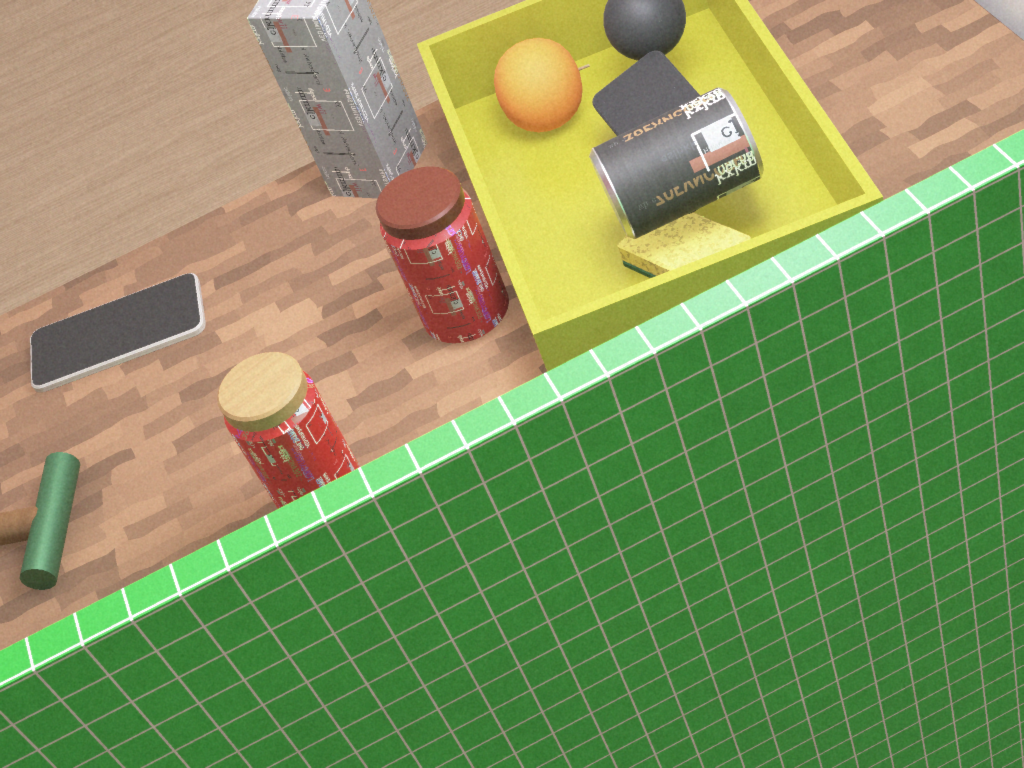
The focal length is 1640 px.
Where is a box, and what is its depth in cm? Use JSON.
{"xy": [341, 90], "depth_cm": 130.6}
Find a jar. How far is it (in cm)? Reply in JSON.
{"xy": [283, 427], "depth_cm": 107.7}
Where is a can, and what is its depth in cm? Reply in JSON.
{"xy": [677, 162], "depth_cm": 116.7}
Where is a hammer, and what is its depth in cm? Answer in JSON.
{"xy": [44, 522], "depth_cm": 121.6}
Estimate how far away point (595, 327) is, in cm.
114.7
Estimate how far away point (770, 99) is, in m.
1.333
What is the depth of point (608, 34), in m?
1.315
